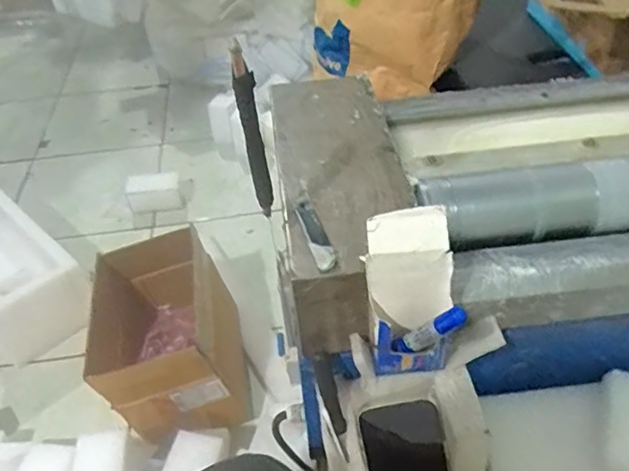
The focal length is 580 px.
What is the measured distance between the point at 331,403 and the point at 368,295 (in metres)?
0.114

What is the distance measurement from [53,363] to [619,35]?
51.70 inches

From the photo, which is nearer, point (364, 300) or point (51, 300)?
point (364, 300)

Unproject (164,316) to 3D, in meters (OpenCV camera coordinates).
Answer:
(-0.281, 0.153, 1.090)

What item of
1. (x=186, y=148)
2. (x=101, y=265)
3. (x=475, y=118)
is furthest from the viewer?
(x=186, y=148)

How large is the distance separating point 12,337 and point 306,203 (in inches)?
38.15

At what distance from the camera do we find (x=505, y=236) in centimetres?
59.2

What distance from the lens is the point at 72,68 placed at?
2117 mm

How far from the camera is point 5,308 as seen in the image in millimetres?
1227

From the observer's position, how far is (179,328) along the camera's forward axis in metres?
1.082

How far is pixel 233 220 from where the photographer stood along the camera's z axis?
1574 mm

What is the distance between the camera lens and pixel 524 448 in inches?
23.98

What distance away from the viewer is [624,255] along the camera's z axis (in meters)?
0.568

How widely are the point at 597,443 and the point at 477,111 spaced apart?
43.1 centimetres

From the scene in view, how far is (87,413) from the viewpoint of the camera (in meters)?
1.141

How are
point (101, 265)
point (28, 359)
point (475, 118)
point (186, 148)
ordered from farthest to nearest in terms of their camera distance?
1. point (186, 148)
2. point (28, 359)
3. point (101, 265)
4. point (475, 118)

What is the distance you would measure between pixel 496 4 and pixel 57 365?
51.99 inches

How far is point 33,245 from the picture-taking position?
1.373 m

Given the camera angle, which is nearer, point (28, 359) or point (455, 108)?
point (455, 108)

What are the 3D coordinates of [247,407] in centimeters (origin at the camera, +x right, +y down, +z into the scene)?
(-13.7, 34.9, 117.6)

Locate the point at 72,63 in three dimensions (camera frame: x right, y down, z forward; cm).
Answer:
(-87.8, -62.6, 211.0)

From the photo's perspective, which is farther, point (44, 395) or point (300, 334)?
point (44, 395)

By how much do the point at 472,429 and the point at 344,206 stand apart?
0.779ft
